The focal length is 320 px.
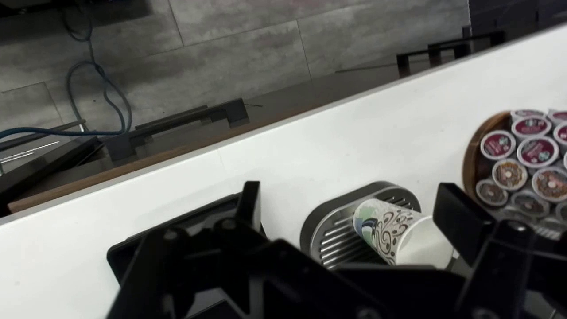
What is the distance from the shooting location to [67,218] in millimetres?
384

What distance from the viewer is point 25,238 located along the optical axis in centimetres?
37.2

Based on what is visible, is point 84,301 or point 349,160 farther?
point 349,160

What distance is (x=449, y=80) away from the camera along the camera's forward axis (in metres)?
0.55

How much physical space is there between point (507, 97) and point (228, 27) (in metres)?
1.01

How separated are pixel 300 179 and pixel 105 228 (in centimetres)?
26.5

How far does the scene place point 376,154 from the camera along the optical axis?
0.52 meters

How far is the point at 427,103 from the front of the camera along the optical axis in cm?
54.1

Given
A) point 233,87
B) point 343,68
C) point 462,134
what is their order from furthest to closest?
point 343,68, point 233,87, point 462,134

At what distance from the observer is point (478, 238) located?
126 mm

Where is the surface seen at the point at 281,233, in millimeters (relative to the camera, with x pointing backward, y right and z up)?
(-486, -8, -109)

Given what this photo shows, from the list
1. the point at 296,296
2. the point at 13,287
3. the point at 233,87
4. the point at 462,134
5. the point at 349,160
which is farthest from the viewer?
the point at 233,87

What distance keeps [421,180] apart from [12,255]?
0.59 m

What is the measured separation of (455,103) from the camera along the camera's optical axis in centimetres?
56.4

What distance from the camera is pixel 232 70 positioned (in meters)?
1.31

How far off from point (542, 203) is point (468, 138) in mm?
173

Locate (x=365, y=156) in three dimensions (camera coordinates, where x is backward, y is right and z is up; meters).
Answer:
(-0.516, 0.126, 0.007)

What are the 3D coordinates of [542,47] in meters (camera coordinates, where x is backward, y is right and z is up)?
(-0.613, 0.483, 0.214)

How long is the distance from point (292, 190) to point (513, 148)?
0.33 m

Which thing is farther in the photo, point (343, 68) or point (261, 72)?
point (343, 68)

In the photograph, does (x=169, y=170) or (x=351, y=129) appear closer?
(x=169, y=170)

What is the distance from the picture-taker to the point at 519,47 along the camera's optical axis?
1.944 ft

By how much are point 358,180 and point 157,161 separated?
302 millimetres
